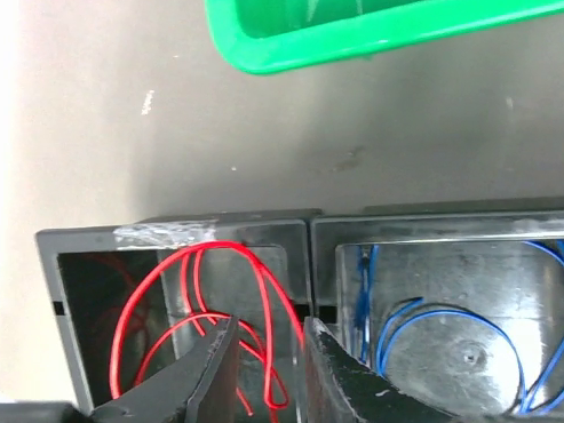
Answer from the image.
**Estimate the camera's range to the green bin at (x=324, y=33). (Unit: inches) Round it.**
6 in

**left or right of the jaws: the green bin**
Right

